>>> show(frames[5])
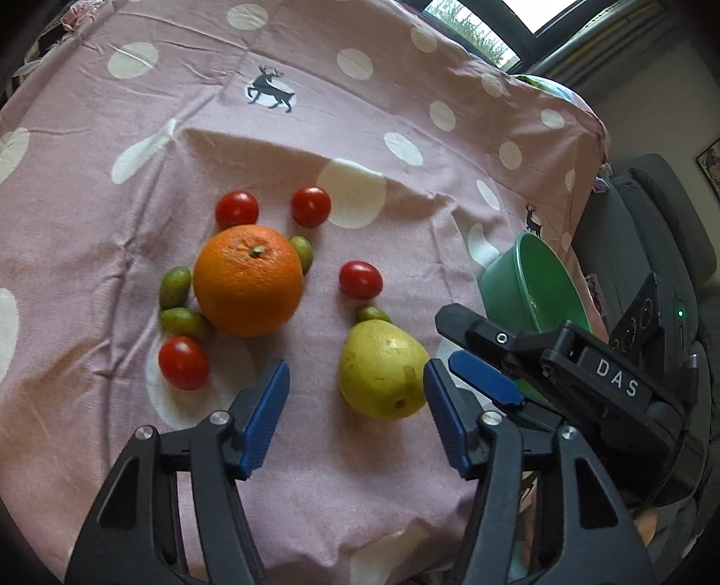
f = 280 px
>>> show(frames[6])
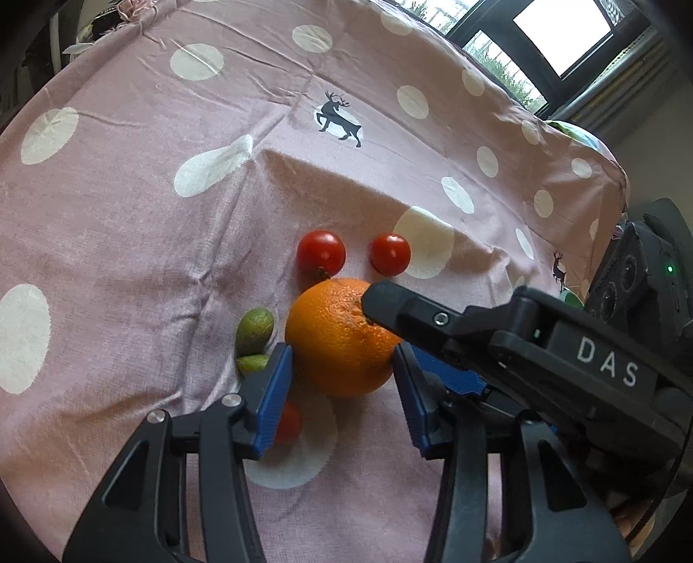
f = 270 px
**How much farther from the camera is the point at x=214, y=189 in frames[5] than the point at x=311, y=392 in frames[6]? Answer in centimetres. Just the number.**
3.1

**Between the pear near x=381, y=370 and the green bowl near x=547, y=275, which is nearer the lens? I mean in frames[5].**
pear

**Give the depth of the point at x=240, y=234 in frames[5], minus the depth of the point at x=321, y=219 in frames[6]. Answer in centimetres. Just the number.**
-5.8

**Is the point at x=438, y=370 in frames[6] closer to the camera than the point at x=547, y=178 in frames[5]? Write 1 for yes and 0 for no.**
1

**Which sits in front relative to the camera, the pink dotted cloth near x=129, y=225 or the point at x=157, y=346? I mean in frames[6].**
point at x=157, y=346

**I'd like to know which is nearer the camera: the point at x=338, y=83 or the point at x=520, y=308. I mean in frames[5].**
point at x=520, y=308

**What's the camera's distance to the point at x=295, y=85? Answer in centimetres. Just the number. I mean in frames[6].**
25.9

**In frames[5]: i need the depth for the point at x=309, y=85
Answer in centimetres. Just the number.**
28.7

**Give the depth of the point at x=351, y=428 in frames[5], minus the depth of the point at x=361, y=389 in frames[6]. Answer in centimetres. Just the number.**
4.0

